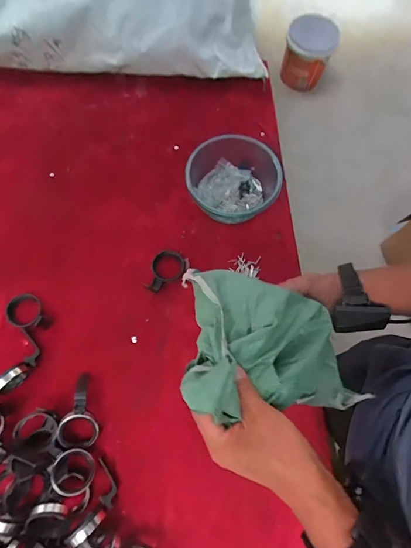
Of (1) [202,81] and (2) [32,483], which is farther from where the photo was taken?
(1) [202,81]

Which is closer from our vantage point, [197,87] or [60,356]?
[60,356]

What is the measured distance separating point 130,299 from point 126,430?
259mm

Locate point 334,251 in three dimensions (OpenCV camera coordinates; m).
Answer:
(0.511, -0.089, 1.351)

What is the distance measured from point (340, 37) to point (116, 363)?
1131 millimetres

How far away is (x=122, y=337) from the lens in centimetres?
71.9

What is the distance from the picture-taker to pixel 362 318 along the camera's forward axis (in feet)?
1.483

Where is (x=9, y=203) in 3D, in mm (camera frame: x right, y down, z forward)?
(-432, -156, 754)

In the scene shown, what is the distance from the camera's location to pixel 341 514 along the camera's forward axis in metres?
0.293

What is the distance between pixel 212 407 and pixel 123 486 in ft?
1.427

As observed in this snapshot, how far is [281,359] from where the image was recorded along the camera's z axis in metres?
0.388

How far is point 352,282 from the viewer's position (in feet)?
1.591

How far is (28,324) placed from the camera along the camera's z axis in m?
0.693

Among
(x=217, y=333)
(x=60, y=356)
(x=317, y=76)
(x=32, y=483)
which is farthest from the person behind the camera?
(x=317, y=76)

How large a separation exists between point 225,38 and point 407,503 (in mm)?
940

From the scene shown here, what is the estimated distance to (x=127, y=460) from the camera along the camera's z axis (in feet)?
2.089

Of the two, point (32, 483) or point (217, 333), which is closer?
point (217, 333)

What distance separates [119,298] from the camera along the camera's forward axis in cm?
73.3

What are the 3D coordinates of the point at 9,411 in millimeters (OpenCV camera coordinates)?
(-365, 256, 634)

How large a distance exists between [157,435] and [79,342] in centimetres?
24.6

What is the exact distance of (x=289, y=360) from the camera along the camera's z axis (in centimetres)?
38.8

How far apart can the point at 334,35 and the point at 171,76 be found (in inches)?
21.84

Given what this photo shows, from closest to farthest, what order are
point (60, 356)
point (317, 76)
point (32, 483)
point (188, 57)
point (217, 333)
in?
1. point (217, 333)
2. point (32, 483)
3. point (60, 356)
4. point (188, 57)
5. point (317, 76)
